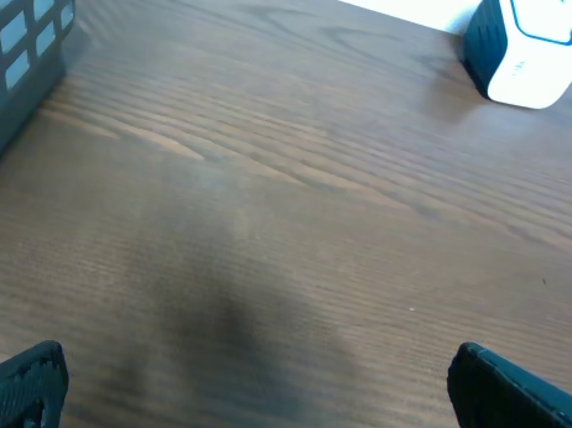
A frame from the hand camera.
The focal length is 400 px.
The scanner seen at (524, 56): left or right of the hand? right
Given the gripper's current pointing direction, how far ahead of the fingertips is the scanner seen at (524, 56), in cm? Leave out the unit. 34.9
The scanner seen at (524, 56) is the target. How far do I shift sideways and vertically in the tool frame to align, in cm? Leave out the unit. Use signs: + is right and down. (26.2, -4.8)
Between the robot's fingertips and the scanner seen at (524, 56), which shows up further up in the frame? the scanner seen at (524, 56)
